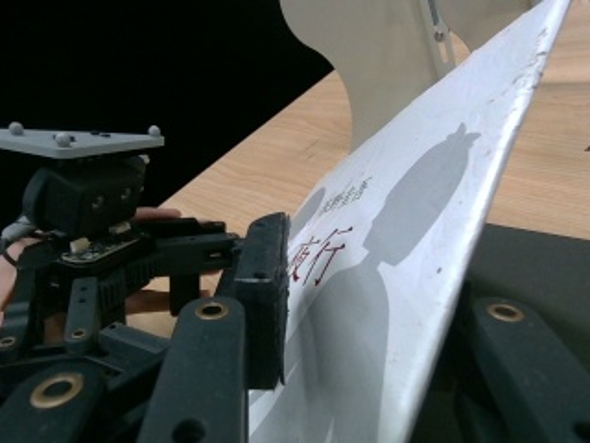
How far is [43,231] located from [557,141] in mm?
306

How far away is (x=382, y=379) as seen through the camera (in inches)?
2.69

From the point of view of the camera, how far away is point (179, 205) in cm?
48.7

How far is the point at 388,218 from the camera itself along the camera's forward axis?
99 mm

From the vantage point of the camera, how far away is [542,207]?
0.742 feet

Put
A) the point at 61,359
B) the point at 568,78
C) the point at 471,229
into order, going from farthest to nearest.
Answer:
the point at 568,78
the point at 61,359
the point at 471,229

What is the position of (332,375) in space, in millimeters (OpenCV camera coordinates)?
(8, 32, 83)

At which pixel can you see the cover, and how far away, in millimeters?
(424, 240), 79 millimeters

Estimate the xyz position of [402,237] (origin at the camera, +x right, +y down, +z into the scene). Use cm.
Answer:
(2.4, 0.3, 8.8)

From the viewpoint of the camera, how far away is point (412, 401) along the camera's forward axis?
0.061m

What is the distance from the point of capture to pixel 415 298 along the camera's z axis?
0.072 metres

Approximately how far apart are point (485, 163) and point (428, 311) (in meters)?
0.029

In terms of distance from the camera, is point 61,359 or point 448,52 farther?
point 448,52

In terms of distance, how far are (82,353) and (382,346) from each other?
11.2cm

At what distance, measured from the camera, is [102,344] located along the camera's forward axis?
0.142 m

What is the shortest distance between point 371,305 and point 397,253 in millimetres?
12

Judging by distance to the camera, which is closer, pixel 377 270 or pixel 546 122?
pixel 377 270

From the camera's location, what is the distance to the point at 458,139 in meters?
0.088
